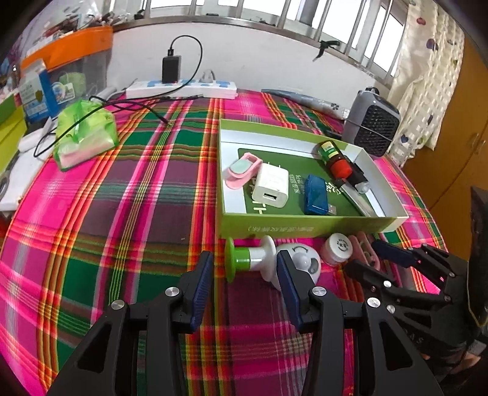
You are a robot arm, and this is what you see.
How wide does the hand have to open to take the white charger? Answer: ~3.1 cm
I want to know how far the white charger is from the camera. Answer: ~17.7 cm
